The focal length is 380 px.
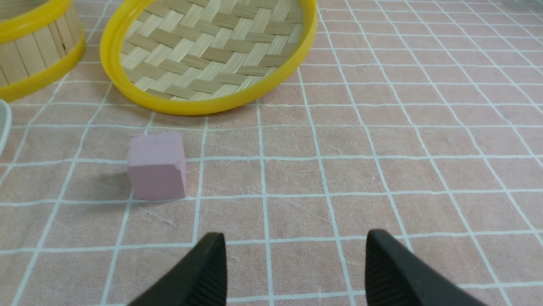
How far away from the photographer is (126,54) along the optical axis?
40.4 centimetres

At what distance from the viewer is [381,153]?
325 millimetres

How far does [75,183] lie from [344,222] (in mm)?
197

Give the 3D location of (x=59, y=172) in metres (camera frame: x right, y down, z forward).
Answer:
(-0.166, 0.009, 0.291)

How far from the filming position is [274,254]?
24.7cm

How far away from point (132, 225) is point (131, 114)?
0.416ft

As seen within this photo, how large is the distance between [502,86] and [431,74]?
0.074 meters

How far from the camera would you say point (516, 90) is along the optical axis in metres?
0.413

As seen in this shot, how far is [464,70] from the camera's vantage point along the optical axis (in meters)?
0.440

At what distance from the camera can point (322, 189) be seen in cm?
29.1

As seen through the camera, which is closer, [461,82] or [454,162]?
[454,162]

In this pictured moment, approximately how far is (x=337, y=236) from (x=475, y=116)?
0.687ft

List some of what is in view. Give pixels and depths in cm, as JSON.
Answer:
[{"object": "cube", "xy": [157, 165], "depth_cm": 25.5}]

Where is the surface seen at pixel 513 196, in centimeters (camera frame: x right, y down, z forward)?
(17.9, 2.8, 29.6)

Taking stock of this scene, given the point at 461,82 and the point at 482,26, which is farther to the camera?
the point at 482,26

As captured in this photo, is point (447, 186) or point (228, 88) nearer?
point (447, 186)

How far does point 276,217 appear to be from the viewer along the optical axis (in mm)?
269

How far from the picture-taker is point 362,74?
42.2cm
